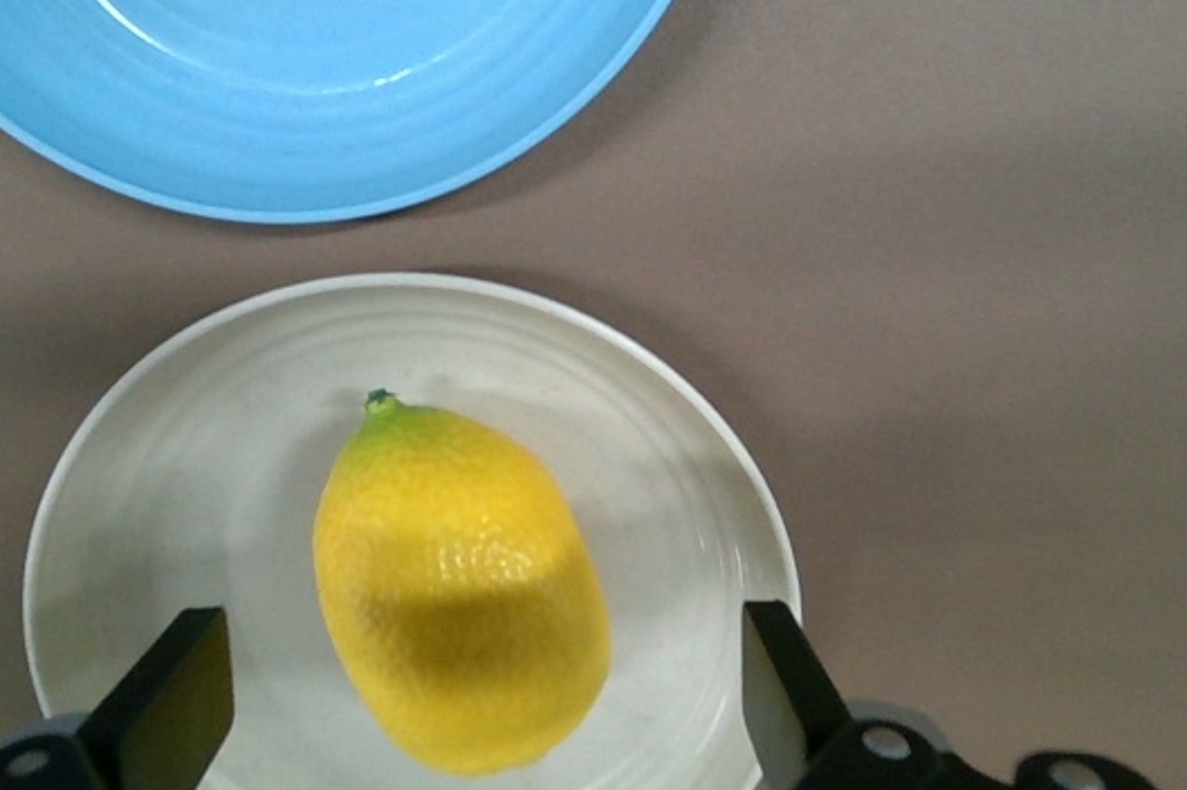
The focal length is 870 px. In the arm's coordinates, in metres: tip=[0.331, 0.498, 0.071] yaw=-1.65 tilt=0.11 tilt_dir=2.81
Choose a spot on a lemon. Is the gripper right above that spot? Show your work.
Lemon: at (458, 586)
Where the gripper would land: (493, 585)
Error right in the image ≈ -0.007 m
Error up in the image ≈ 0.000 m
Image right, in the arm's axes = (cos(yaw), sin(yaw)) = (cos(-1.65), sin(-1.65)) = (-0.079, -0.997)
Image up, in the arm's axes = (-sin(yaw), cos(yaw)) = (0.997, -0.079)
Move = error right * image right + error up * image up = -0.007 * (-0.079, -0.997) + 0.000 * (0.997, -0.079) = (0.001, 0.007) m
Goal = tip + move = (0.331, 0.498) + (0.001, 0.007) = (0.332, 0.505) m
Distance to move = sqrt(0.001^2 + 0.007^2) = 0.007 m
Lined up (within 0.02 m)? 0.007 < 0.02, so yes
